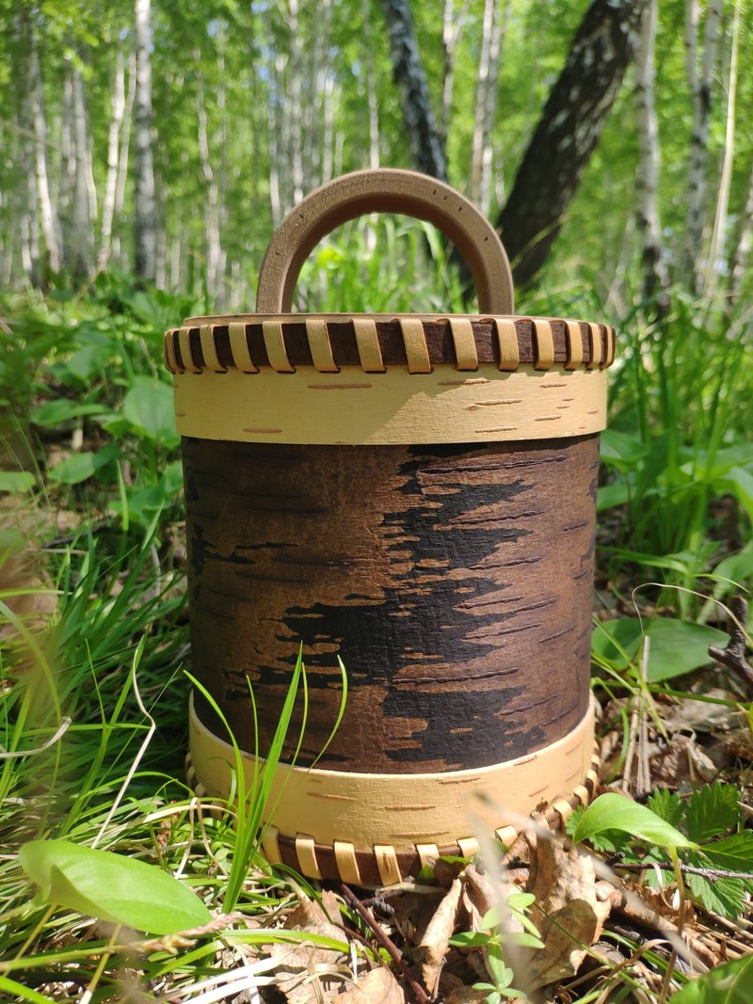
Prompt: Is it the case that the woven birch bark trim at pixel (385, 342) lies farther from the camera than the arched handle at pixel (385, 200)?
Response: no

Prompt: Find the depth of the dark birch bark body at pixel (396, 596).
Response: 30.3 cm

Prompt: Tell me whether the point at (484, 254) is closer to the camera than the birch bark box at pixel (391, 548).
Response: no

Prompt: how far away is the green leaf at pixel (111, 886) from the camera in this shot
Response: 22.8 cm

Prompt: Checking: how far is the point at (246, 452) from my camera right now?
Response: 31.1 cm

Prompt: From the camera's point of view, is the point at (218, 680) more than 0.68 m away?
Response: no

